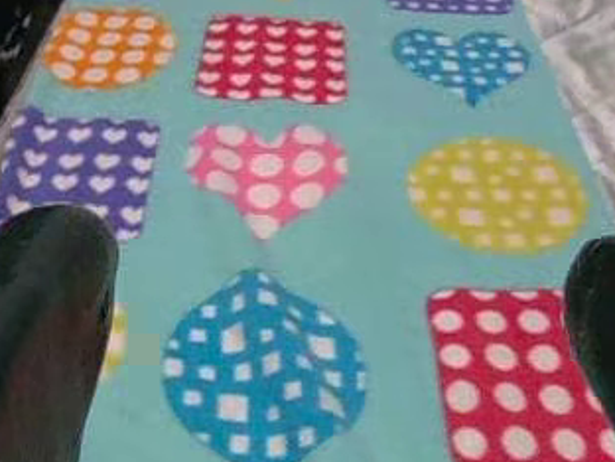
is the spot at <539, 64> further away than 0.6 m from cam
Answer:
yep
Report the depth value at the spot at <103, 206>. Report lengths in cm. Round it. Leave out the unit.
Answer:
58
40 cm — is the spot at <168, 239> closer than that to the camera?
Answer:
nope
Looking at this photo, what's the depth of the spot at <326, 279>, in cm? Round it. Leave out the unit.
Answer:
53
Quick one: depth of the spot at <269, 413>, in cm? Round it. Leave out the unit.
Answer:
45
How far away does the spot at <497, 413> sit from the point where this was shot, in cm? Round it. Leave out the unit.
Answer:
46
